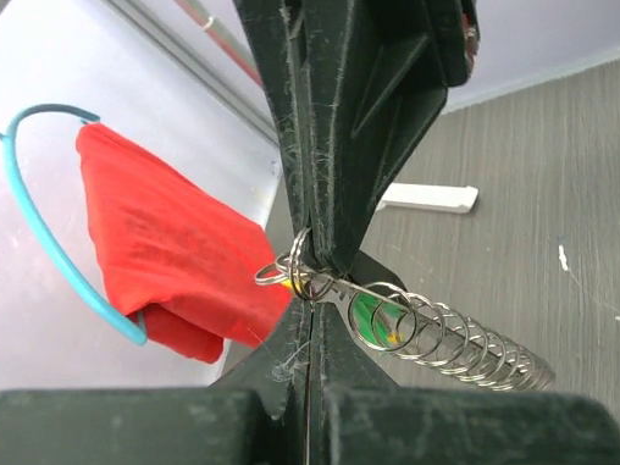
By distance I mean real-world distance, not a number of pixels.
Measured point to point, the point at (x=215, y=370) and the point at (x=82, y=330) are 24.6cm apart.
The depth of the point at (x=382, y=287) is 17.4cm.
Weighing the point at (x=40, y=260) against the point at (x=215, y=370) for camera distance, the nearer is the point at (x=40, y=260).
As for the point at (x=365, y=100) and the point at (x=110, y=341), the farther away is the point at (x=110, y=341).
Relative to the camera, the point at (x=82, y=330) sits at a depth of 69.6cm.
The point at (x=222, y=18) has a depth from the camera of 78.5cm.
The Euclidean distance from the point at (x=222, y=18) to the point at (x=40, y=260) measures 46.6cm.
